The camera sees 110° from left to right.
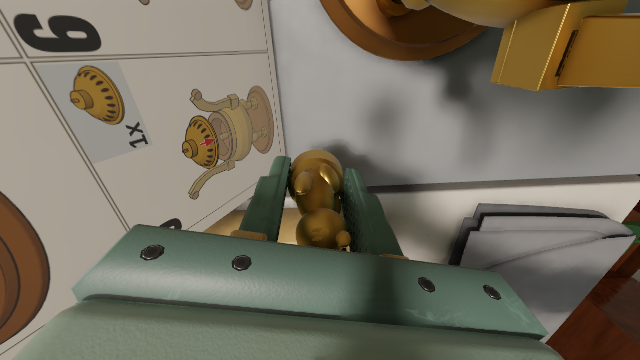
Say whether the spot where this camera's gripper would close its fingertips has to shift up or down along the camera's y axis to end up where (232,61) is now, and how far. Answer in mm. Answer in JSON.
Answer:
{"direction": "up", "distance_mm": 77}

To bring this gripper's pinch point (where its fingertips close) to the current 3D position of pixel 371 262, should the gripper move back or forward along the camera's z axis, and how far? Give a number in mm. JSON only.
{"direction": "back", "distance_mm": 87}

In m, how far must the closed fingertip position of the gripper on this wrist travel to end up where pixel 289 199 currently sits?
0.119

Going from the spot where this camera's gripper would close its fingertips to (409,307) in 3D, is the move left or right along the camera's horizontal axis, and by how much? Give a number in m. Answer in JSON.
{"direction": "right", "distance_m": 0.025}

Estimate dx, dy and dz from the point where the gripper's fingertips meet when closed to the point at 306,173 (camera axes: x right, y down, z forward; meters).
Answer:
(-0.005, 0.000, -0.034)

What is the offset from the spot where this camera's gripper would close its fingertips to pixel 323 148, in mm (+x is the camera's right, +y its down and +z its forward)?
(6, -29, 80)

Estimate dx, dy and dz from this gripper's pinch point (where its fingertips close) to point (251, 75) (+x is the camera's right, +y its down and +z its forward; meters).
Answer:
(-0.049, -0.075, 0.017)

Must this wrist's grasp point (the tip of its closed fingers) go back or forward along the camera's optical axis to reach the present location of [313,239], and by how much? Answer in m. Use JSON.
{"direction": "back", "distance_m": 0.051}

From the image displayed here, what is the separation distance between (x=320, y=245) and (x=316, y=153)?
61mm

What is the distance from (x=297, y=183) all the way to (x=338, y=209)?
0.031 m

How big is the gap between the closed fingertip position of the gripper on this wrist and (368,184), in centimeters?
11.9

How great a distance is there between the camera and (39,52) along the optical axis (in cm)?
8.2

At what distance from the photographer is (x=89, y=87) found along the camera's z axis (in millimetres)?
95

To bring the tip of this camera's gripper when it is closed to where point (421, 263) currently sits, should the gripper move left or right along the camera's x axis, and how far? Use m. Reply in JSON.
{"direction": "right", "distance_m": 0.034}

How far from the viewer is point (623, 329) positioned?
4.028 feet

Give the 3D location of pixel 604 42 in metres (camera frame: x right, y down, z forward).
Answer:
(0.081, -0.039, 0.064)

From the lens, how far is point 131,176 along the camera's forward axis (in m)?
0.115

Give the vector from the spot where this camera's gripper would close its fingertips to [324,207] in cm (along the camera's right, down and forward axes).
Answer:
(0.5, 1.7, -3.8)

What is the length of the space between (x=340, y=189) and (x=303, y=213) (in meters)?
0.036

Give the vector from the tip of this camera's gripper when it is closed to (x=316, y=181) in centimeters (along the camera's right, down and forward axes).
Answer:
(0.1, 0.4, -3.2)
